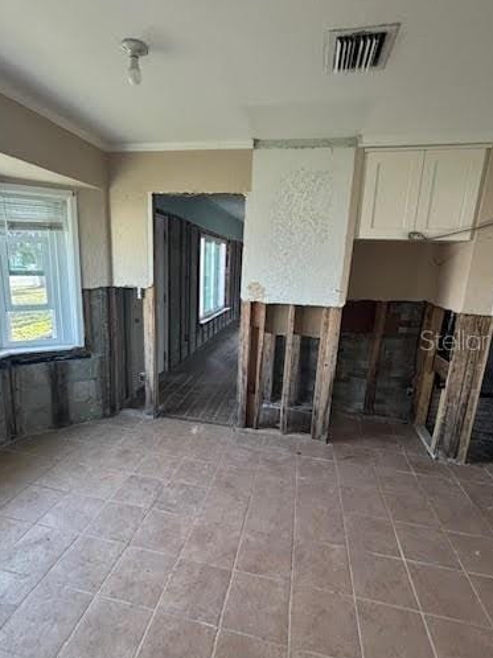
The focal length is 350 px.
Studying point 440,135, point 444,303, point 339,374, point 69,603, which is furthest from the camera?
point 339,374

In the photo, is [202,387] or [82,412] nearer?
[82,412]

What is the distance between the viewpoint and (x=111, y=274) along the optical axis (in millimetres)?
3308

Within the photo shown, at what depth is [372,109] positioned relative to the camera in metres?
2.28

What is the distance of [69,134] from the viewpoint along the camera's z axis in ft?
8.67

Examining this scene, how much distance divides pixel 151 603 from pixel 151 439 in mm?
1532

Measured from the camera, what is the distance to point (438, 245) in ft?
11.0

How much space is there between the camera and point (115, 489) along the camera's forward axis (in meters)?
2.32

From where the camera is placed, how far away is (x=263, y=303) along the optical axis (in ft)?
10.1

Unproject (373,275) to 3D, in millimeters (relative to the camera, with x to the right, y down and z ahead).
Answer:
(1238, -521, 3588)

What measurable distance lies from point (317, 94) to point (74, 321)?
8.49ft

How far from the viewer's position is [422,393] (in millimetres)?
3567

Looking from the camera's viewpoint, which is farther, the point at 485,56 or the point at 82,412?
the point at 82,412

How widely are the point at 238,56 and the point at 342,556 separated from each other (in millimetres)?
2641

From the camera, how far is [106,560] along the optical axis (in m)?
1.76

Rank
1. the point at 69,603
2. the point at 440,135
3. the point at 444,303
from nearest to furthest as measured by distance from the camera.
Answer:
1. the point at 69,603
2. the point at 440,135
3. the point at 444,303

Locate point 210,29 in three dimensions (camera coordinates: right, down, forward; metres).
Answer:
(-0.16, -1.30, 1.57)

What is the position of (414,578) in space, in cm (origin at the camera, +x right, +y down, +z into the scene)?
(85, 128, 183)

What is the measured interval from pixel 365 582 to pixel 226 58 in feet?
8.87

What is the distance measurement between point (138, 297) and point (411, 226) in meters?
2.59

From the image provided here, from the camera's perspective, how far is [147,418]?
3395 mm

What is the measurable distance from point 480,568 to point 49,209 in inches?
151
